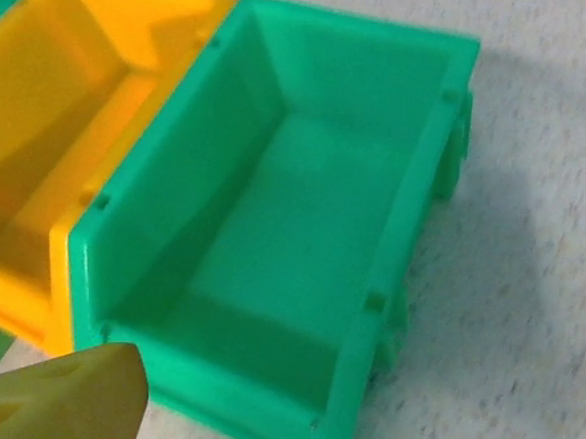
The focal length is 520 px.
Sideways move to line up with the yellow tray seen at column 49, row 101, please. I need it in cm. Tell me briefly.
That's 18.1 cm to the left.
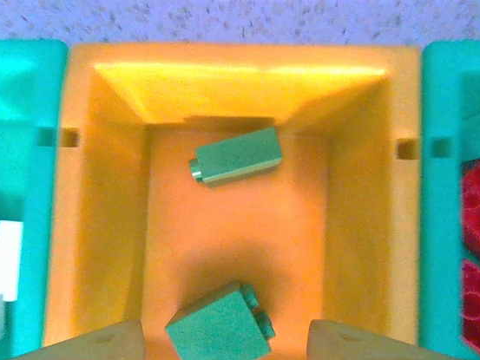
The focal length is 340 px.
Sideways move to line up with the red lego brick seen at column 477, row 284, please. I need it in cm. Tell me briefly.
That's 11.9 cm to the right.
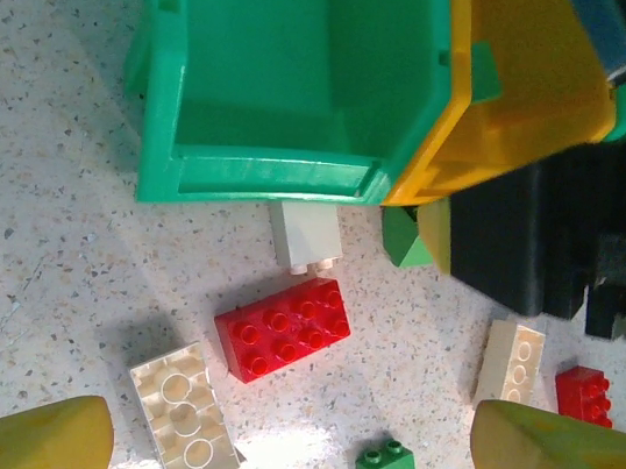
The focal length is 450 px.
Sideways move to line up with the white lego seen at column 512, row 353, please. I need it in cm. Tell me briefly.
That's 14.5 cm to the right.
